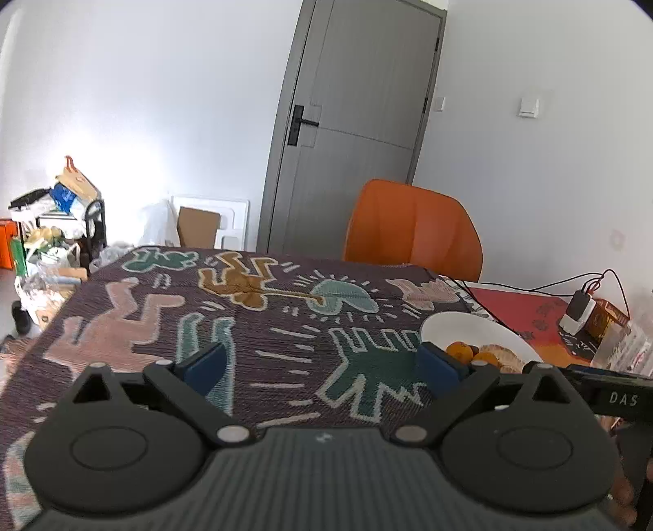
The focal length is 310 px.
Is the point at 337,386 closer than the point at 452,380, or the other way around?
the point at 452,380

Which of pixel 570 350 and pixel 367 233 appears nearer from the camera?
pixel 570 350

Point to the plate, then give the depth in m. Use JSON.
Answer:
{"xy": [461, 327], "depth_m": 0.419}

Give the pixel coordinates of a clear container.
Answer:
[620,339]

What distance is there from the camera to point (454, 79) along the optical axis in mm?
1337

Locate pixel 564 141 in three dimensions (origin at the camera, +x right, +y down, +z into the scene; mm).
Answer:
(854, -463, 743)

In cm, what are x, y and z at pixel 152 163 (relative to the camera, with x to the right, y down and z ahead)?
(-97.7, -62.3, 145.9)

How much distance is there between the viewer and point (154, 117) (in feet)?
4.402

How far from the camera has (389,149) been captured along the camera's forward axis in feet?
5.598

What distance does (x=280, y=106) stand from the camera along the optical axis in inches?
57.95

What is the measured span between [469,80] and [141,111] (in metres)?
1.798

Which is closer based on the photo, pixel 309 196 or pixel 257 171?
pixel 257 171

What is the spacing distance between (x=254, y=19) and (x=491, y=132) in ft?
4.489

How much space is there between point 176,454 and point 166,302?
0.376 metres

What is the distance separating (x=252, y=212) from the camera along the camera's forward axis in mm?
1716

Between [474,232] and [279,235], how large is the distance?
3.903ft

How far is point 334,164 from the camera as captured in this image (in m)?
1.688

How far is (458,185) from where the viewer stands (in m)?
1.373

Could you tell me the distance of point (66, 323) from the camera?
27.7 cm
